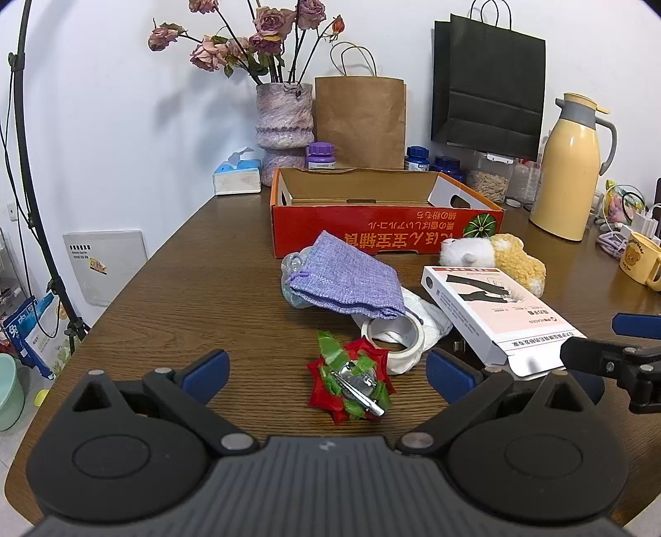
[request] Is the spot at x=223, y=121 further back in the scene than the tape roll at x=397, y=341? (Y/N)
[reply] Y
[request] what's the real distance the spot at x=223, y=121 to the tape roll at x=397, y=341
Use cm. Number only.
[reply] 71.9
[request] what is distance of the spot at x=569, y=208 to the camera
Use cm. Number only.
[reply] 48.2
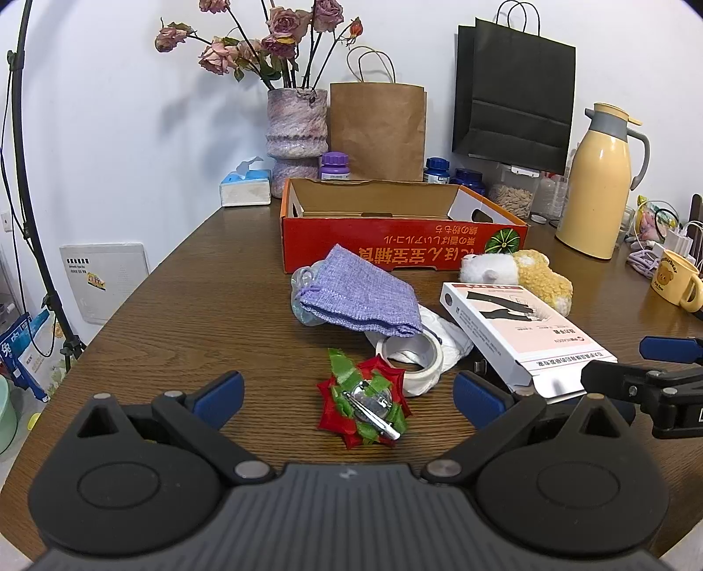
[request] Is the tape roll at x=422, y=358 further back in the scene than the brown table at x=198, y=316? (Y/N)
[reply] N
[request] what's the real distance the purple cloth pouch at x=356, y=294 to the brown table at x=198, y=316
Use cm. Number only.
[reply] 16.6
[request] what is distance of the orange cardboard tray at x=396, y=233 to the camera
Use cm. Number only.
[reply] 37.8
